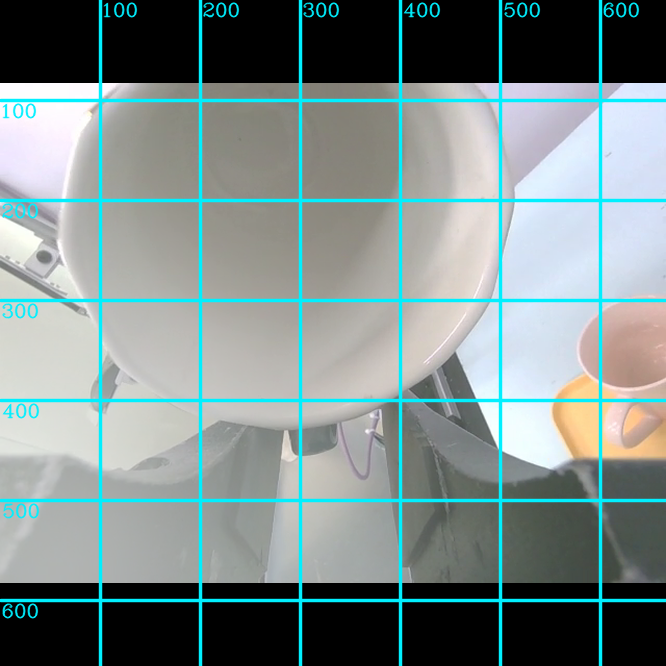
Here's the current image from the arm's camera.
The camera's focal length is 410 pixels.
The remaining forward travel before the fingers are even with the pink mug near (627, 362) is 14 centimeters.
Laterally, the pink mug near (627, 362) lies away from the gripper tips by 28 centimeters to the right.
